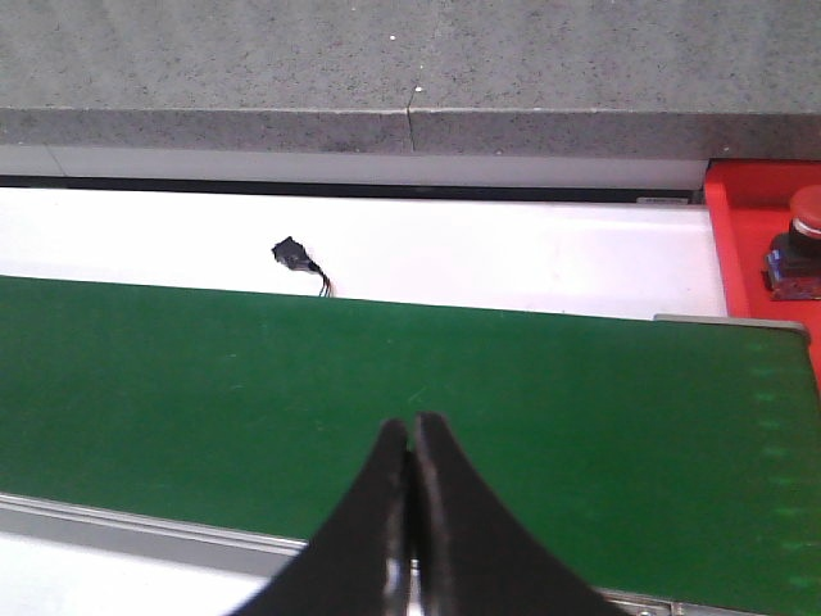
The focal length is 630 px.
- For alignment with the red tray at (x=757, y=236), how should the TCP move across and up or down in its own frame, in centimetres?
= right 25.4 / down 5.5
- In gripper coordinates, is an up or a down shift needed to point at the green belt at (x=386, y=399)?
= down
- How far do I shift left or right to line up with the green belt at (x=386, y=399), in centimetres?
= left 1.6
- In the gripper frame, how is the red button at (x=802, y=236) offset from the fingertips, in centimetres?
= right 24.0 / down 3.5 / forward 28.6
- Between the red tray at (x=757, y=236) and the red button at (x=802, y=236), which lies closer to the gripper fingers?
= red button
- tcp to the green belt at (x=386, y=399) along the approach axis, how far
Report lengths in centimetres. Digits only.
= 20.4
